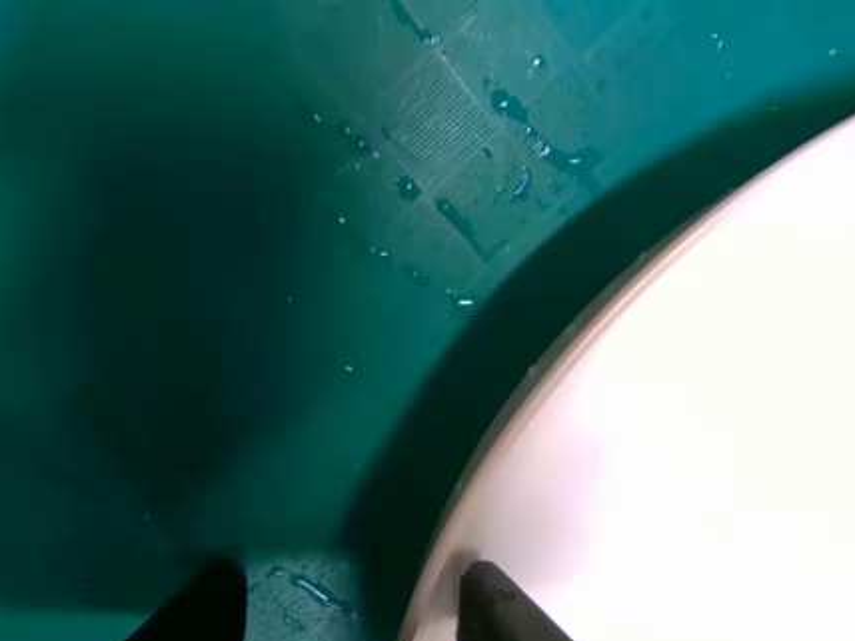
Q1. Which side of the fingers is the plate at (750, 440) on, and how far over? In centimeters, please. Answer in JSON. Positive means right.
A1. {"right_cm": 6.1}

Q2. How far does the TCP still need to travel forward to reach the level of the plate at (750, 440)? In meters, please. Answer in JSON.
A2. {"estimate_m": 0.011}

